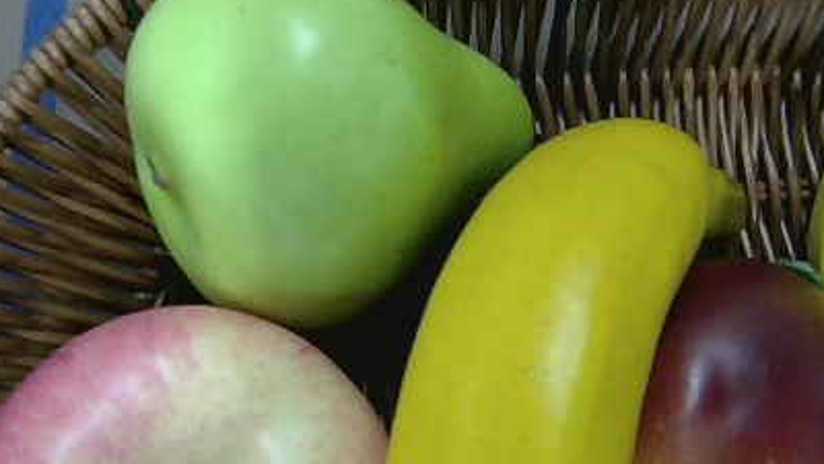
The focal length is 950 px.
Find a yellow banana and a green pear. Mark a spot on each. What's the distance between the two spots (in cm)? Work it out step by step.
Yellow banana: at (530, 366), depth: about 15.1 cm
Green pear: at (314, 128), depth: about 16.2 cm
Gap across the image: about 5.3 cm
Depth gap = 16.2 - 15.1 = 1.1 cm
Total distance = sqrt(gap across the image^2 + depth gap^2) = sqrt(5.3^2 + 1.1^2) = 5.4 cm
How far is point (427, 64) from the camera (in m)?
0.17
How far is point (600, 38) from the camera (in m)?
0.23
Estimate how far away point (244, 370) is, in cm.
16.4
